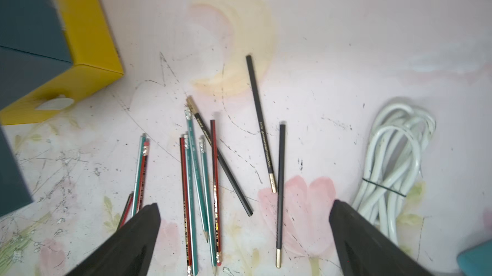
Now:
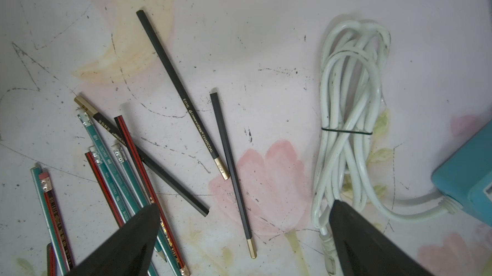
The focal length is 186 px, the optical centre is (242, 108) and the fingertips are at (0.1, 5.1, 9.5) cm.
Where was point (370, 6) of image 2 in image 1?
[423, 97]
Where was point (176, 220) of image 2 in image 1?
[225, 212]
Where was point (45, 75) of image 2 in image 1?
[172, 77]
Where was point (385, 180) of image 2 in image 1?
[411, 243]
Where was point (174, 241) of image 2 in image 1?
[219, 227]
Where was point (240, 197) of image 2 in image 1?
[280, 212]
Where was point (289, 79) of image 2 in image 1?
[343, 132]
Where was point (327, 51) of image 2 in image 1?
[380, 120]
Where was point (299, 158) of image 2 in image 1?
[337, 196]
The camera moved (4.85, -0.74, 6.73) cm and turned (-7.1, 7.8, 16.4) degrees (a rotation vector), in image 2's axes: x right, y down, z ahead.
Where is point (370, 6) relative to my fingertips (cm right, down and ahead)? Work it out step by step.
In image 1: (423, 97)
Lens distortion: small, but non-square pixels can throw off triangulation
Depth by eye ≈ 17.4 cm
Right of the camera ≈ 12.0 cm
Down from the camera ≈ -8.9 cm
Offset = (right, down, depth) − fingertips = (12.0, -8.9, 17.4) − (0.1, 5.1, 9.5) = (11.9, -14.0, 7.9) cm
Between the fingers? no
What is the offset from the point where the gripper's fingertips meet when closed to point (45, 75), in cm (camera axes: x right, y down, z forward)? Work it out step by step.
In image 1: (172, 77)
Lens distortion: small
Corrected for the turn = (172, 77) rotated by (7.1, -7.8, -16.4) degrees = (129, 77)
Shift in x = 129 − 45 = 84 px
Pixels from centre = 129 − 242 = -113 px
Depth = (focal length × move right − pixels from centre × move ahead) / shift = (186 × 4.85 − (-113) × 6.73) / 84 = (902.1 − (-760.49)) / 84 = 1662.59 / 84 = 19.8 cm
Right of the camera ≈ -21.1 cm
Down from the camera ≈ -3.3 cm
Offset = (right, down, depth) − fingertips = (-21.1, -3.3, 19.8) − (0.1, 5.1, 9.5) = (-21.2, -8.4, 10.3) cm
Between the fingers? no
